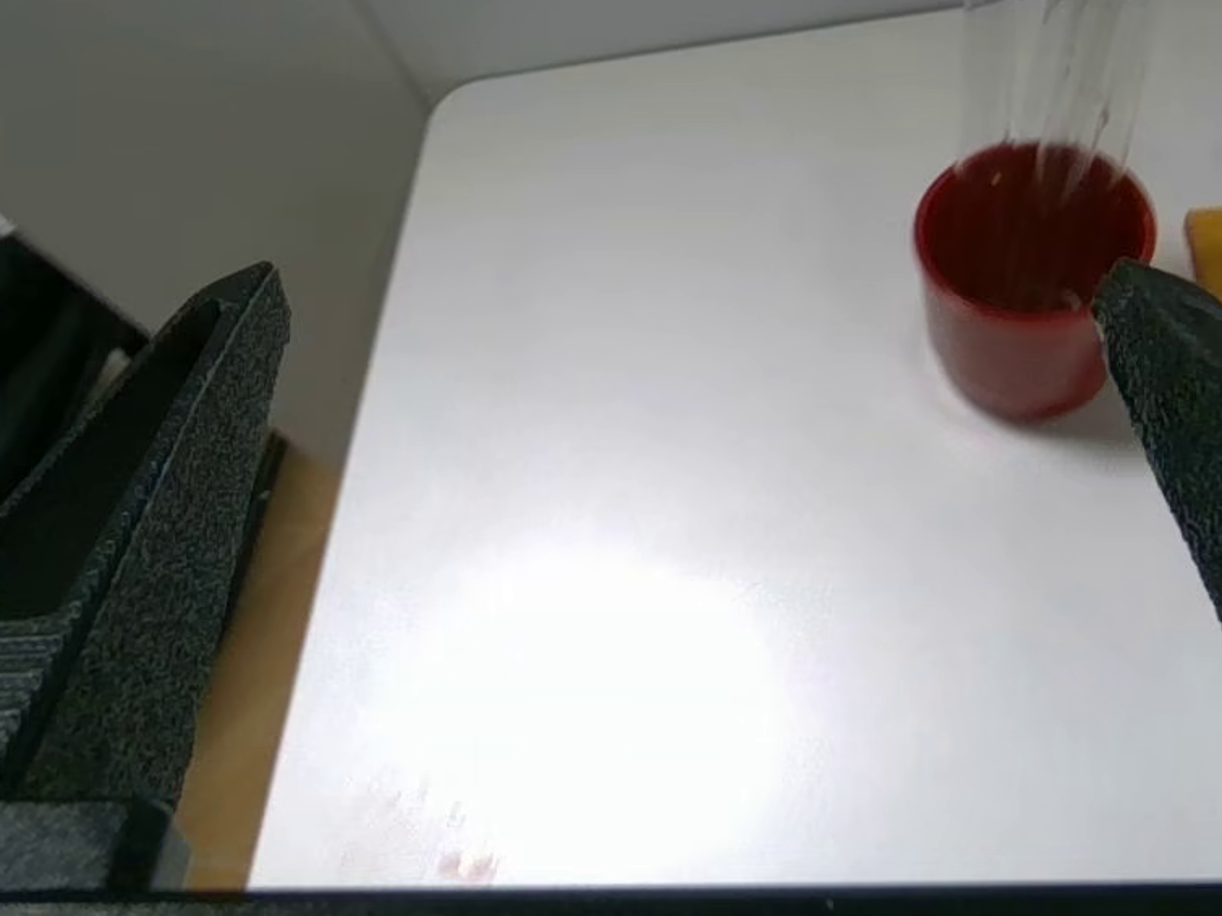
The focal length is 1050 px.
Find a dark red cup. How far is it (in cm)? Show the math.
Pixel: (1033, 216)
Opposite edges: (971, 401), (1066, 147)
Size in the image = √((1066 - 971)² + (401 - 147)²) = 271 px
True size ≈ 10.5 cm
Depth = focal length · true size / size in the image = 1050 · 10.5 / 271 = 40.7 cm
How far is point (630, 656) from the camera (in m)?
0.432
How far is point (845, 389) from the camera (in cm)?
46.8
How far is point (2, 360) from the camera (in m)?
1.186
